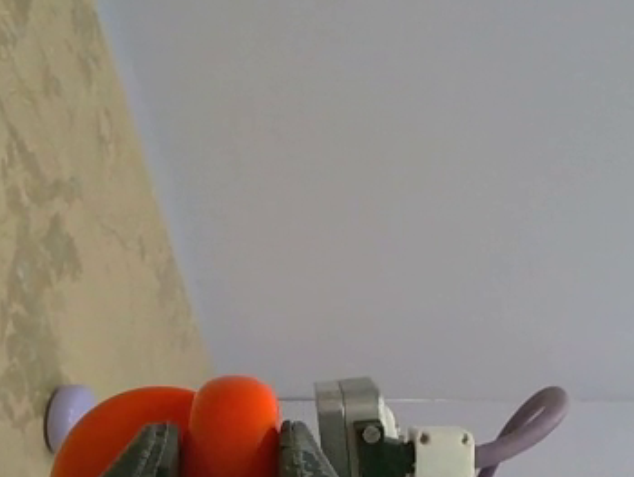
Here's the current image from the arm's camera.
1. At what distance from the camera does the point at (276, 247) appear (centimeters)?
79.0 centimetres
2. What distance is there between the point at (343, 263) and the point at (91, 109) (centimeters)?
36.4 centimetres
3. For this image, determine the depth of the point at (165, 329). [centimeters]
71.5 centimetres
4. What's the z-distance of the point at (153, 204) from the camera (centimeters)?
68.7 centimetres
5. Depth-wise, the point at (343, 263) or the point at (585, 142): which comes first?
the point at (585, 142)
6. From the camera's point of view, is the point at (91, 109) more than 43 centimetres away? (yes/no)
yes
7. For this image, determine the depth of the point at (363, 155). [centimeters]
69.6 centimetres
